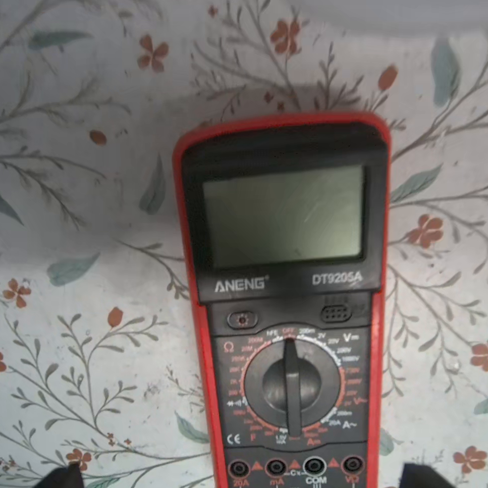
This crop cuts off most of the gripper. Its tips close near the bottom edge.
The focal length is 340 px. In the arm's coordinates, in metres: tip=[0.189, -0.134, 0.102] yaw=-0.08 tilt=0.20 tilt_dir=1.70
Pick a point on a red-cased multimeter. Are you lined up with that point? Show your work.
Red-cased multimeter: pixel (282, 183)
Spot straight below the gripper: (242, 364)
Error right in the picture ≈ 0.016 m
Error up in the picture ≈ 0.076 m
Picture right, in the arm's axes = (cos(yaw), sin(yaw)) = (cos(-0.08), sin(-0.08)) = (0.997, -0.080)
Picture up, in the arm's axes = (-sin(yaw), cos(yaw)) = (0.080, 0.997)
Move = error right · picture right + error up · picture up = 0.016 · (0.997, -0.080) + 0.076 · (0.080, 0.997) = (0.022, 0.074) m
Target = tip + move = (0.189, -0.134) + (0.022, 0.074) = (0.211, -0.060) m
Length of the move = √(0.022² + 0.074²) = 0.077 m
Lined up (within 0.02 m)? 0.077 ≥ 0.02, so no
